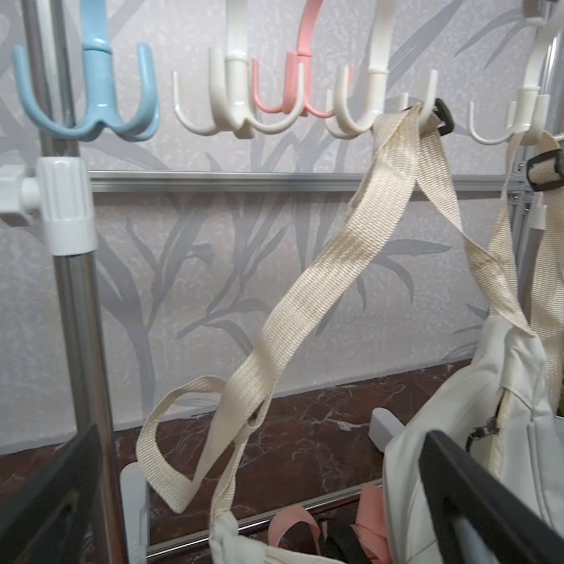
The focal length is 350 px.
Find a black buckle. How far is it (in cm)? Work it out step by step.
Pixel: (554, 155)
Edges: (541, 153), (551, 189)
Span in the image = √((551 - 541)² + (189 - 153)²) = 37 px
Actual span ≈ 2.8 cm
Depth = focal length × actual span / span in the image = 350 × 2.8 / 37 = 26.5 cm
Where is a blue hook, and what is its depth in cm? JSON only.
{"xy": [102, 116], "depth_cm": 18.7}
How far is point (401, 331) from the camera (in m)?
0.79
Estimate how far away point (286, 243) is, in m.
0.66
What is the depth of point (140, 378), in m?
0.62
